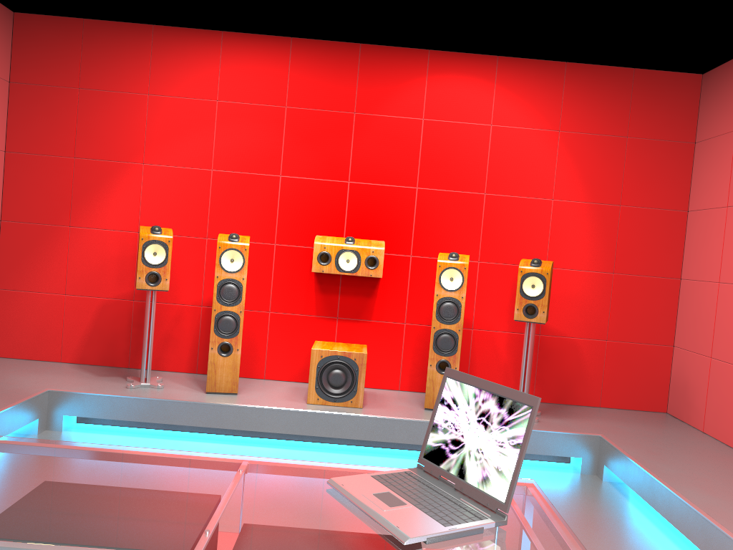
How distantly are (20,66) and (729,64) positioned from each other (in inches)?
195

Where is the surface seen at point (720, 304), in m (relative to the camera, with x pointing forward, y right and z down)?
(4.15, 2.31, 0.19)

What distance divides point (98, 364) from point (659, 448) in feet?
12.6

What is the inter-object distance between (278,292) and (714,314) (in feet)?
9.79

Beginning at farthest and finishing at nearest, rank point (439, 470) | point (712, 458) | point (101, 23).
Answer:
point (101, 23), point (712, 458), point (439, 470)

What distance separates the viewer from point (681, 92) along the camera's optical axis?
4.63 metres

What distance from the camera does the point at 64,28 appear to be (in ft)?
15.0

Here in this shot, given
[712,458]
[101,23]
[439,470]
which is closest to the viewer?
[439,470]

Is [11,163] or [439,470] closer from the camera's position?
[439,470]

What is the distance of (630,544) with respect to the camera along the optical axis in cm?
297

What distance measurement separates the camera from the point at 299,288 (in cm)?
466

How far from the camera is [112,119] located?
15.1 feet

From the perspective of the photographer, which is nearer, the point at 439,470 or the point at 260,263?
the point at 439,470

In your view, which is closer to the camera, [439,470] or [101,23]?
[439,470]

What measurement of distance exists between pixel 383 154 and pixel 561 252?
149 centimetres

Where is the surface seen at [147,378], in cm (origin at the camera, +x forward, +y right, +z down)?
(417, -144, 68)

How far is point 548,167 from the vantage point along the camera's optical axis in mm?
4637

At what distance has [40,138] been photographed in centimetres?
459

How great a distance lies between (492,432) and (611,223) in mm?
3584

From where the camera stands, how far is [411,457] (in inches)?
156

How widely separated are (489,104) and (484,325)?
63.6 inches

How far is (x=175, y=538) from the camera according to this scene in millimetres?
1211

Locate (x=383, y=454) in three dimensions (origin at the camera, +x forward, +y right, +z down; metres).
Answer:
(3.98, 0.11, 1.13)
